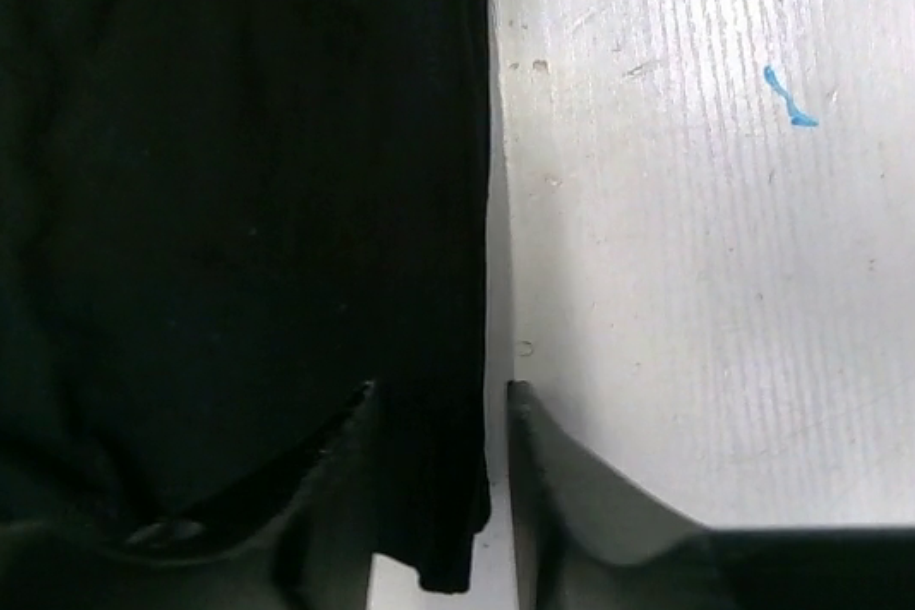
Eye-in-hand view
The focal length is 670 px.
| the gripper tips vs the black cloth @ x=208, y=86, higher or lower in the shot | Lower. |
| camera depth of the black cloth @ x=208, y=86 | 15.4 centimetres. |
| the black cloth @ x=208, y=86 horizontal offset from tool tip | Left 5.6 centimetres. |
